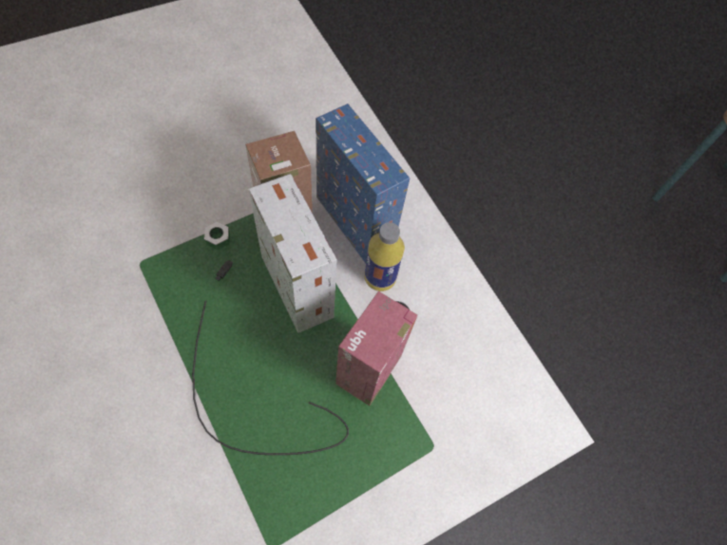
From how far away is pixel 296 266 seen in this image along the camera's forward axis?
28.52 inches

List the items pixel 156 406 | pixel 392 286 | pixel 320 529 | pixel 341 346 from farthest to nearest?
pixel 392 286
pixel 156 406
pixel 320 529
pixel 341 346

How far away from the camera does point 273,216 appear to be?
2.479 feet

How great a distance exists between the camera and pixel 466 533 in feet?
5.141

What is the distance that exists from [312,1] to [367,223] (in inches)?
80.06

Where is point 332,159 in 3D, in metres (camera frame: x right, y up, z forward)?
(-0.048, 0.174, 0.856)

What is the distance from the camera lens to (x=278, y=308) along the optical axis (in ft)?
2.999

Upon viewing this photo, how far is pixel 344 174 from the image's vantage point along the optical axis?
0.843m

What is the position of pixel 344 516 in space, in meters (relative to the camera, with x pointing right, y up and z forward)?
(-0.027, -0.340, 0.781)

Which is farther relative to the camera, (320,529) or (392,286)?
(392,286)

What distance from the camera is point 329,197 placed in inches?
37.61

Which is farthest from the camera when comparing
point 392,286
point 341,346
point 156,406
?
point 392,286

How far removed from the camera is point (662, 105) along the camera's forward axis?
2372mm

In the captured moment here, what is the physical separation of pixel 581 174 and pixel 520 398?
1547 mm

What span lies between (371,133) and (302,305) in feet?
0.894

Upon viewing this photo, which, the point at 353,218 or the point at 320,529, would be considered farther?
the point at 353,218

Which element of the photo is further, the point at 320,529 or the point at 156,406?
the point at 156,406

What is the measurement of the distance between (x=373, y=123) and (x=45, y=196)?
614mm

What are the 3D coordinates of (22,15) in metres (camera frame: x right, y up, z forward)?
(-1.440, 1.086, 2.358)

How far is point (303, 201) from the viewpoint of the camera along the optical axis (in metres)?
0.770

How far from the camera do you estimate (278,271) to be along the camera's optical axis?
816 mm

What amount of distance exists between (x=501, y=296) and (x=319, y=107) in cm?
105.4

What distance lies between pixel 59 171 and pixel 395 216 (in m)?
0.620
